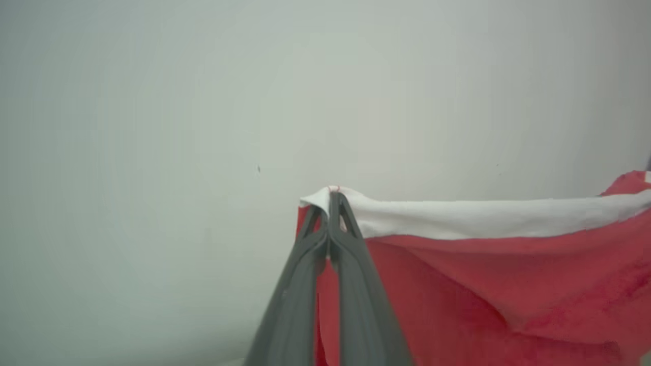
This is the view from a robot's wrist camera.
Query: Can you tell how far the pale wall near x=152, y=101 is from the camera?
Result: About 340 millimeters from the camera.
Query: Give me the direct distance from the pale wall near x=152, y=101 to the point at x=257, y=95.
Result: My estimate is 147 millimeters.
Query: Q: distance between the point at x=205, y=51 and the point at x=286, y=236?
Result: Around 329 millimeters.
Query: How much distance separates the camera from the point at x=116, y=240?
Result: 371 millimeters, roughly.
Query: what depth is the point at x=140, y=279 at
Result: The point at x=140, y=279 sits about 398 millimeters away.
